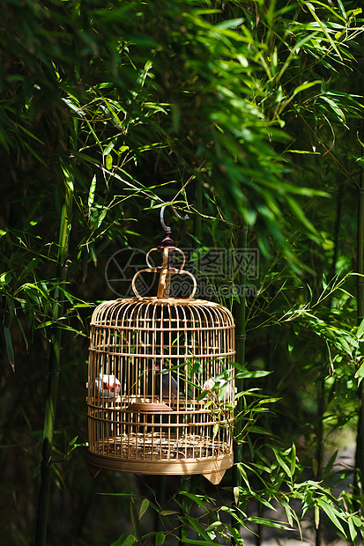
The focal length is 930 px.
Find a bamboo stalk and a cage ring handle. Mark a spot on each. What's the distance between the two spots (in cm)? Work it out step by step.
Bamboo stalk: at (54, 372), depth: about 227.3 cm
Cage ring handle: at (165, 270), depth: about 216.6 cm
Offset in the image plane: about 37.1 cm
Depth offset = 227.3 - 216.6 = 10.7 cm
Distance = sqrt(offset in the image plane^2 + depth offset^2) = sqrt(37.1^2 + 10.7^2) = 38.6 cm
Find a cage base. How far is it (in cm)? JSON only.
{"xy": [161, 456], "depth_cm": 210.3}
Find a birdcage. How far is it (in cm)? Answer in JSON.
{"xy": [161, 381], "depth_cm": 211.3}
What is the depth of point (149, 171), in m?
2.784
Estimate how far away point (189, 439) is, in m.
2.257
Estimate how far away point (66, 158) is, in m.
2.108
